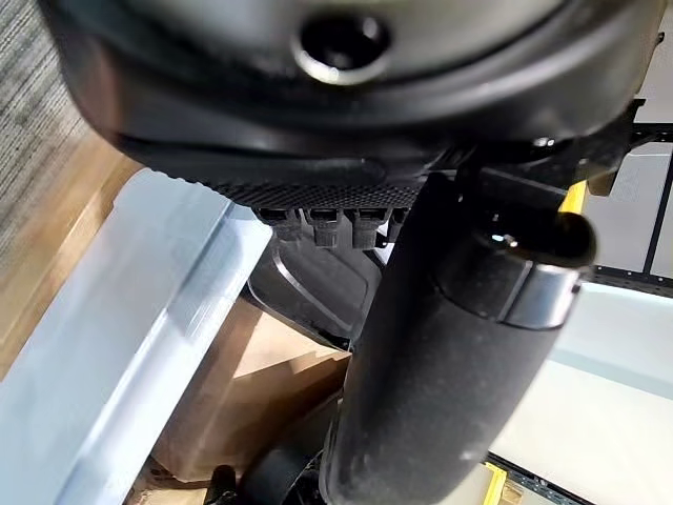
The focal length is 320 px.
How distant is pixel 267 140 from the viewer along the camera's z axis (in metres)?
0.053

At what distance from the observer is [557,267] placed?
5.0cm

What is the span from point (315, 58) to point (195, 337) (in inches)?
6.95

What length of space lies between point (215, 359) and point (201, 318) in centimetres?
12.6

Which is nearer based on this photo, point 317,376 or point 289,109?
point 289,109

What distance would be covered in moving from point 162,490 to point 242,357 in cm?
12.6

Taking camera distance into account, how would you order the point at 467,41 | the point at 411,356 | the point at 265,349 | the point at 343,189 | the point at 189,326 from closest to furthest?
the point at 467,41, the point at 411,356, the point at 343,189, the point at 189,326, the point at 265,349

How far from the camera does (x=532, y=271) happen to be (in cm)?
5.0

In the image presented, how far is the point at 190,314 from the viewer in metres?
0.194

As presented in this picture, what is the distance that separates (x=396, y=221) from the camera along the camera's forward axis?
14.0 centimetres

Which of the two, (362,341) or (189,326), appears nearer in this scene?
(362,341)

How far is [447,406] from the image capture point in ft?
0.216

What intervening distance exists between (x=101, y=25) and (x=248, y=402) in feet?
0.960

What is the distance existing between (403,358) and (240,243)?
0.156 m

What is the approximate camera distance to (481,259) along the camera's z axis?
5.1 cm

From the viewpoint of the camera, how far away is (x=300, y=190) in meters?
0.087

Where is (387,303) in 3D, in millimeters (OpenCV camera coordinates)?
(7, 8, 65)

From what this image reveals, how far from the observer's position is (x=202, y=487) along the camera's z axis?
0.917ft

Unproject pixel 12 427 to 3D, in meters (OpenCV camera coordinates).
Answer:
(-0.289, 0.137, 0.262)

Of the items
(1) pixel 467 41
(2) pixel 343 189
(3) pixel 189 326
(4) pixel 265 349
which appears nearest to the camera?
(1) pixel 467 41

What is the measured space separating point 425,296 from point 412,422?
0.101ft

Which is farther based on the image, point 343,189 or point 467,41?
point 343,189

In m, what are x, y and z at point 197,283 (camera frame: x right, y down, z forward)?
(-0.099, 0.011, 0.202)
